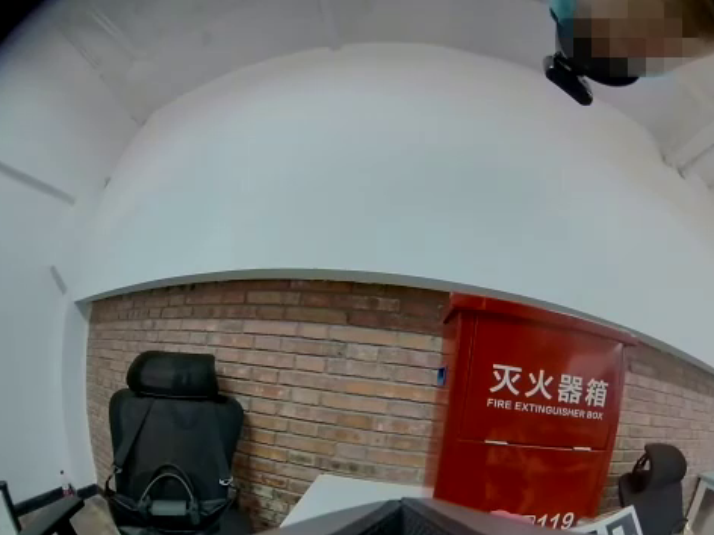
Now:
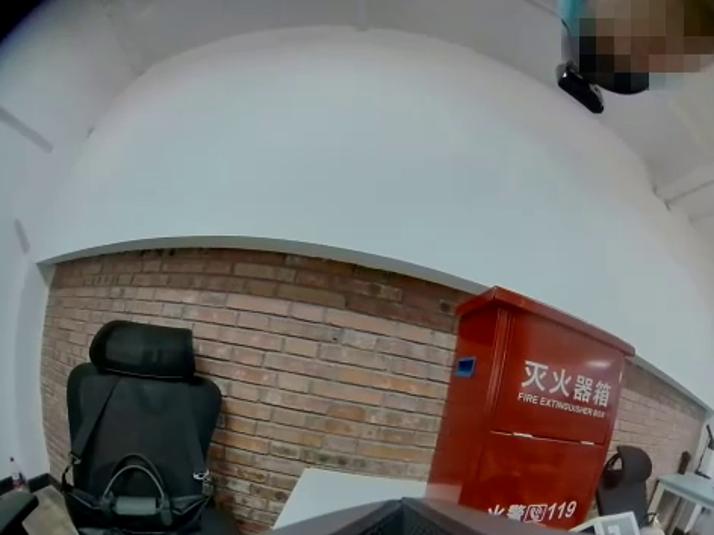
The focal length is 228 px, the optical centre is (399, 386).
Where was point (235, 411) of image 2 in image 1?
[256, 424]
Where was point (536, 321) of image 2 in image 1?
[504, 322]
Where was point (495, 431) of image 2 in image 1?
[463, 439]
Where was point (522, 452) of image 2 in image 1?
[497, 459]
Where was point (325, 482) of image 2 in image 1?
[334, 486]
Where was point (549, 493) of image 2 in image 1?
[537, 503]
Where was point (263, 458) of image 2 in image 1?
[283, 466]
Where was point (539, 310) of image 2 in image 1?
[507, 310]
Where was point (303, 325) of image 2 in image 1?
[310, 343]
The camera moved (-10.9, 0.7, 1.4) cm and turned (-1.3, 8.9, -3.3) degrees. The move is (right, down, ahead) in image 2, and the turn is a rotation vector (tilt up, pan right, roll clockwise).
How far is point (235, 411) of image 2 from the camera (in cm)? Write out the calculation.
In image 1: (256, 424)
Lens distortion: too large to triangulate
Depth by eye ~ 68.5 cm
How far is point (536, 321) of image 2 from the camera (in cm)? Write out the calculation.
In image 1: (504, 322)
Lens distortion: too large to triangulate
Depth by eye ~ 33.3 cm
